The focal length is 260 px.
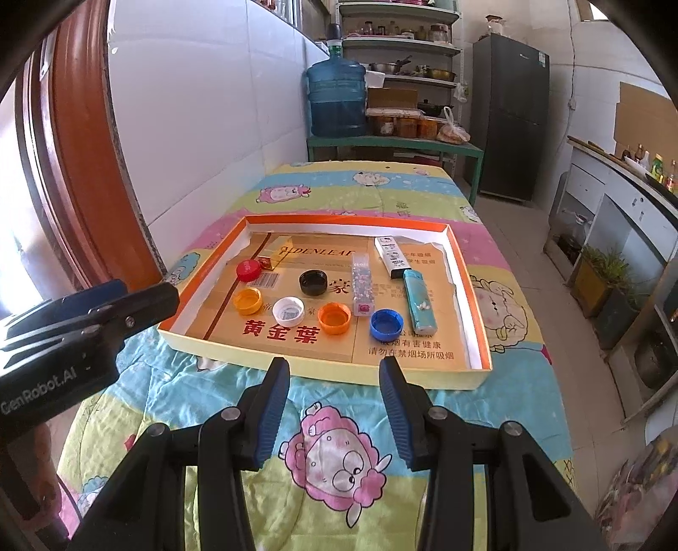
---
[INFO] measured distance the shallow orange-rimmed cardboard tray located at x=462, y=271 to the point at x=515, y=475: 24.8 cm
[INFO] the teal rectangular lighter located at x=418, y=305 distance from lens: 24.6 cm
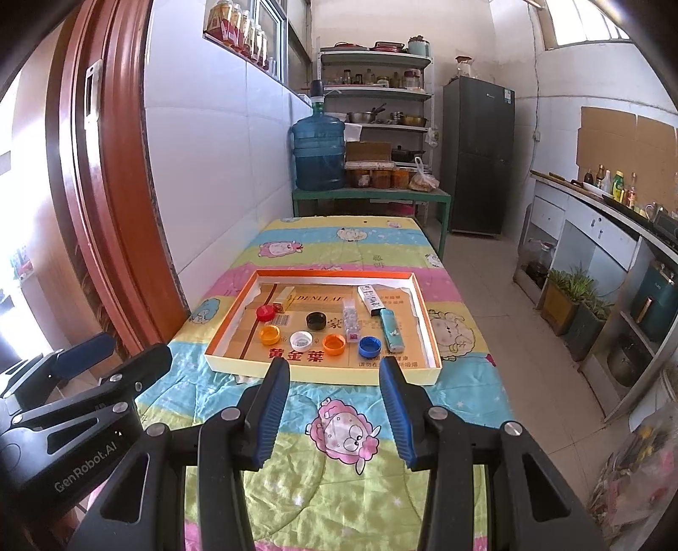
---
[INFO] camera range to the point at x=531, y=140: 148.8 cm
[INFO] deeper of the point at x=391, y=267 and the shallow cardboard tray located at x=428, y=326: the point at x=391, y=267
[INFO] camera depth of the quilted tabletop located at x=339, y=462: 22.3 cm
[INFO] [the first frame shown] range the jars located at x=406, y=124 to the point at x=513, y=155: 132.6 cm
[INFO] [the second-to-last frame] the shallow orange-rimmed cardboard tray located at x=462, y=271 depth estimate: 26.3 cm
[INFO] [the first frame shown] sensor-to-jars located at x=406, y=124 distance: 97.4 cm
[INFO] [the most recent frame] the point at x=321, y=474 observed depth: 21.2 cm
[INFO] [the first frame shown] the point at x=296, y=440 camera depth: 17.2 cm
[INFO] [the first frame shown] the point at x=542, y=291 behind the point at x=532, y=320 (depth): 75.8 cm
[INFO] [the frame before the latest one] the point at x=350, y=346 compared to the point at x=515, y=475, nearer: the point at x=515, y=475
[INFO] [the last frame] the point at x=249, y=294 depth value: 45.5 cm
